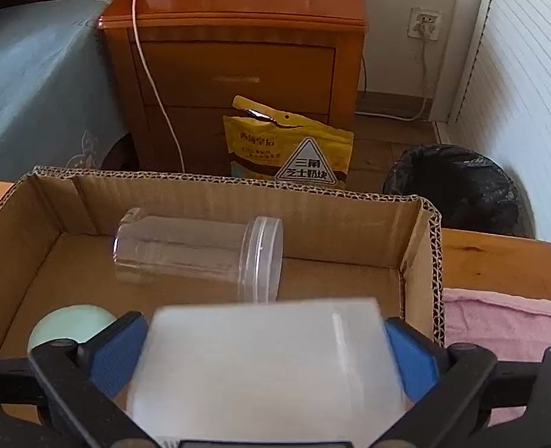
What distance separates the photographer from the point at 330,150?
0.813 meters

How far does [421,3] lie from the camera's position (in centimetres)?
100.7

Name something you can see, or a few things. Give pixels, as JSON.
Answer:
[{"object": "clear jar", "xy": [197, 252]}]

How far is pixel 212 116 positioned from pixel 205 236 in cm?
66.6

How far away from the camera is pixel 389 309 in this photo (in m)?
0.257

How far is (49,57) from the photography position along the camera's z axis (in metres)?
0.653

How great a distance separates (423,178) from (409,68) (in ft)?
1.644

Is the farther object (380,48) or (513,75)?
(380,48)

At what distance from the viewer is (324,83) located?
786mm

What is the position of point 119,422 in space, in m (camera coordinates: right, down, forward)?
(-0.024, 0.032, 0.062)

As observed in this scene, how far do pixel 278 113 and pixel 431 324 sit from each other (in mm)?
661

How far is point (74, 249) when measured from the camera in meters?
0.289

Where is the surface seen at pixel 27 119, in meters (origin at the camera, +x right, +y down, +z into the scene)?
(-0.376, -0.159, 0.585)

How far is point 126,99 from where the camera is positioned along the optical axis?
84.7 cm

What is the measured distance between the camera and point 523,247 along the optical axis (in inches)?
11.86

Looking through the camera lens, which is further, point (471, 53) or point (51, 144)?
point (471, 53)

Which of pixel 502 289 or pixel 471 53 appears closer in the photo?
pixel 502 289

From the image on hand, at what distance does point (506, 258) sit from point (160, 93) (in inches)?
28.24
